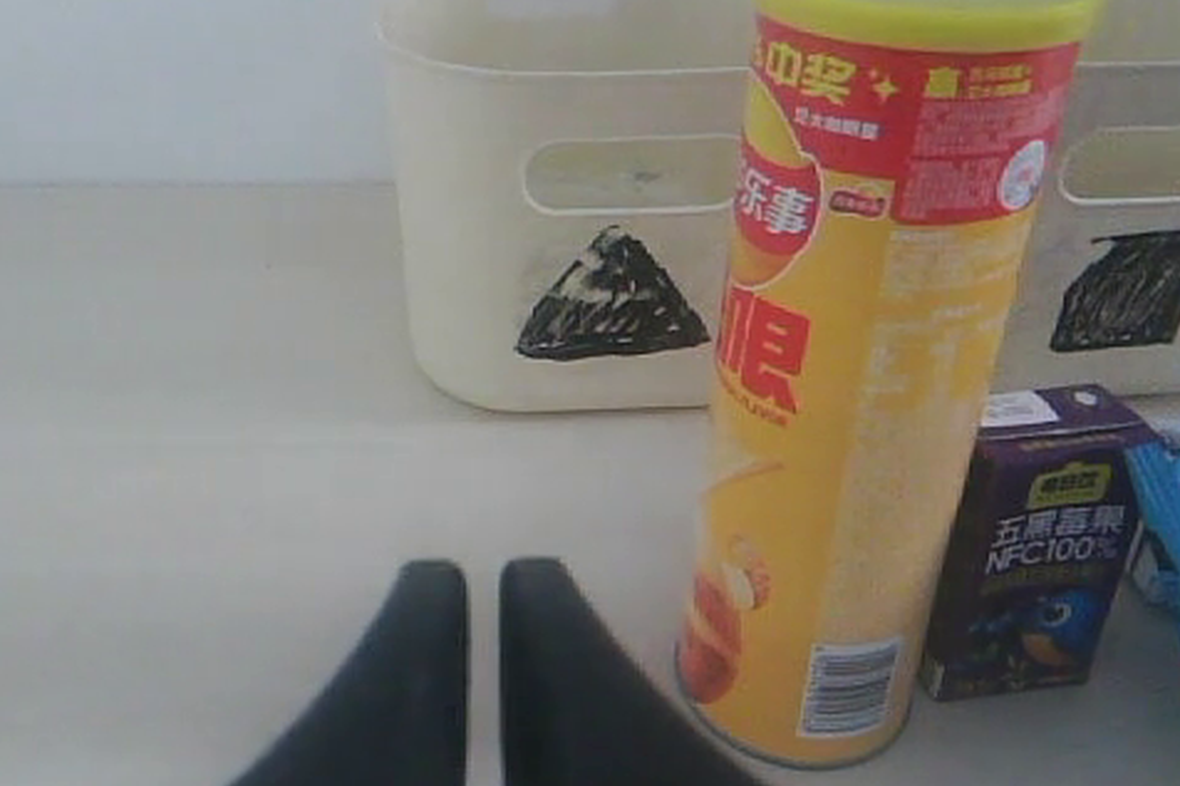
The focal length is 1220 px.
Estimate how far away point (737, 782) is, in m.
0.07
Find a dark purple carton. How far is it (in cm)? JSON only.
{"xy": [1047, 519], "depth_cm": 32.0}
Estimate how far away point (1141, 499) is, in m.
0.31
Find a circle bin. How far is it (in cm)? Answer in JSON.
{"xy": [568, 45], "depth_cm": 63.8}
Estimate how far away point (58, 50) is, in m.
0.64
